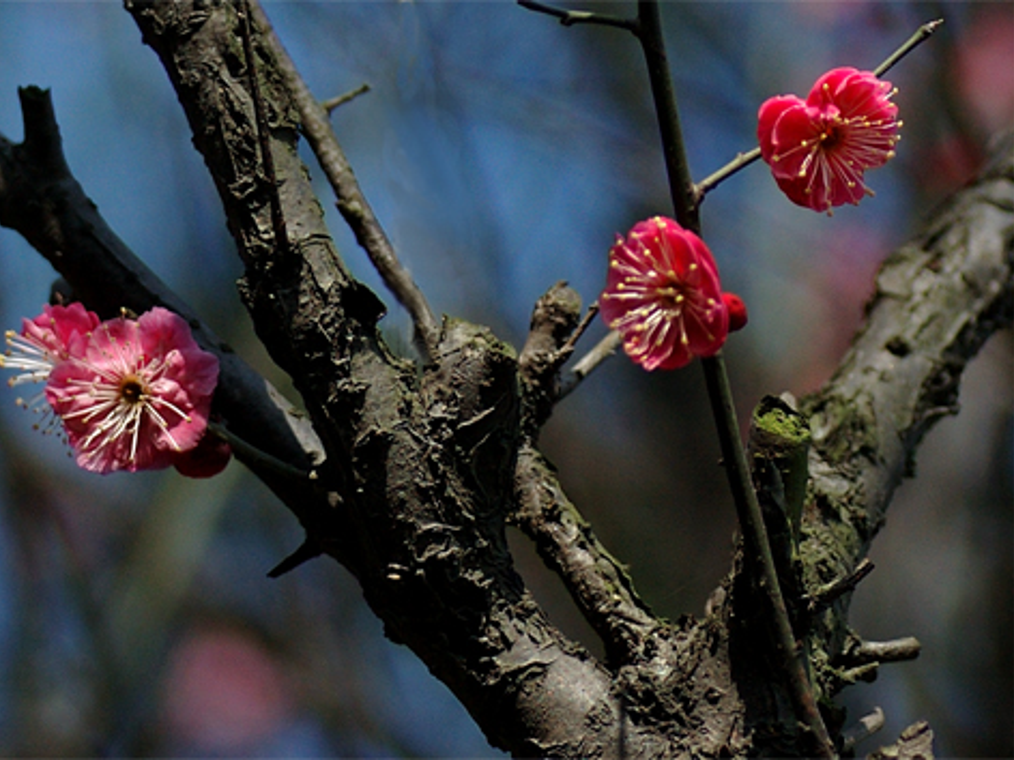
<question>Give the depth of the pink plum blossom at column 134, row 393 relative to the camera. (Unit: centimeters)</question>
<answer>about 15.2 cm</answer>
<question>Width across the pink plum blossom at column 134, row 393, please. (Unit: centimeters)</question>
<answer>about 2.5 cm</answer>
